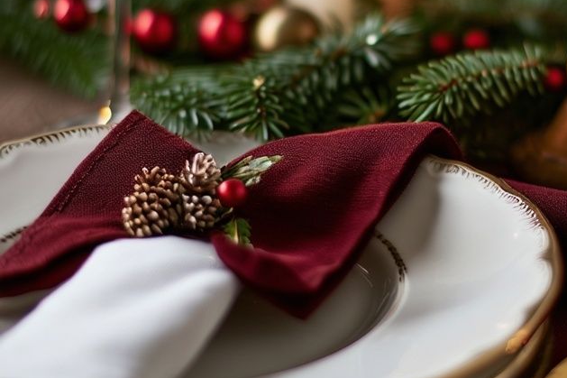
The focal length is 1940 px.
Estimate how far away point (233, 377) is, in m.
0.547
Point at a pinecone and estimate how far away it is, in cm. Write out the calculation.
Location: (199, 194)
Edges: (197, 233), (201, 152)
Size in the image = sqrt((201 - 197)^2 + (233 - 152)^2) = 81 px
Actual size ≈ 2.5 cm
Depth = focal length * actual size / size in the image = 1940 * 2.5 / 81 = 59.9 cm
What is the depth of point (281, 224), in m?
0.608
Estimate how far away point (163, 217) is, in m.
0.592
